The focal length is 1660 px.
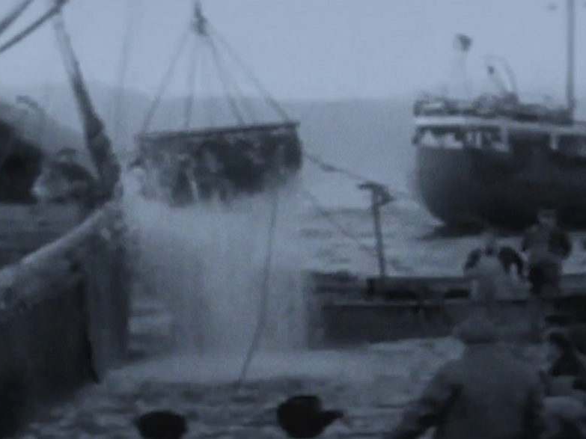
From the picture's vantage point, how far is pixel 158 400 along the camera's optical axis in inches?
947

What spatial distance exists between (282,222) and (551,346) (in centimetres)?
3109

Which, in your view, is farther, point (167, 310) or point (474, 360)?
point (167, 310)

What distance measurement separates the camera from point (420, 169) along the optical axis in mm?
55093

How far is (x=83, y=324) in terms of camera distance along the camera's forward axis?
81.0ft

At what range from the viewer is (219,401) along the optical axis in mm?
23867

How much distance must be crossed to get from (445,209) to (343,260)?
67.8 ft

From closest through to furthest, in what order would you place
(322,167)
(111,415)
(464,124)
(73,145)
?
(111,415), (322,167), (73,145), (464,124)

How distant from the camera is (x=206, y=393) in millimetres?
24733

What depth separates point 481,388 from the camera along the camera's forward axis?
833 cm

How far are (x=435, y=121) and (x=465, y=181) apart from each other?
2.54m

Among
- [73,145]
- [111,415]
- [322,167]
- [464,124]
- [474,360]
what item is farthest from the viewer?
[464,124]

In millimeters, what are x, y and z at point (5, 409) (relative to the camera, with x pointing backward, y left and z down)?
(-18978, 3305, 2188)

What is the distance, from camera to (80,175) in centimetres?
3116

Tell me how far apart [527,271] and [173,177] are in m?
12.2

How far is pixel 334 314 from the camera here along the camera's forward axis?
92.3ft

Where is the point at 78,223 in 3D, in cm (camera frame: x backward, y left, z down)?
(-2863, 372, 6)

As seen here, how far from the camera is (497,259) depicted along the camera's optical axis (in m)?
22.3

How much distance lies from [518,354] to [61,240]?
15.6 m

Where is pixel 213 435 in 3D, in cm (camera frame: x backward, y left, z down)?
(-2040, 98, 266)

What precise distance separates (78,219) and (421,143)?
2645 centimetres

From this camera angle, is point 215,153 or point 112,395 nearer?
point 112,395

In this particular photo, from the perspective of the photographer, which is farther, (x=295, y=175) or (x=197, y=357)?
(x=295, y=175)
